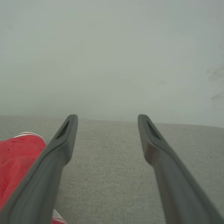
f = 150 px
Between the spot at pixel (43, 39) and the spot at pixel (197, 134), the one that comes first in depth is the spot at pixel (197, 134).
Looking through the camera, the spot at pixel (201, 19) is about 0.466 m away.
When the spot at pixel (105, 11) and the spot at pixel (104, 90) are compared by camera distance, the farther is the spot at pixel (104, 90).
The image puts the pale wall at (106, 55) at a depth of 0.525 m.
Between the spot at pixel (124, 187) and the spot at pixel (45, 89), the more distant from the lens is the spot at pixel (45, 89).
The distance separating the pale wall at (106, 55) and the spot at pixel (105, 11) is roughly 0.132 m.
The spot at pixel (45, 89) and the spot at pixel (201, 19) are 0.585 m apart.
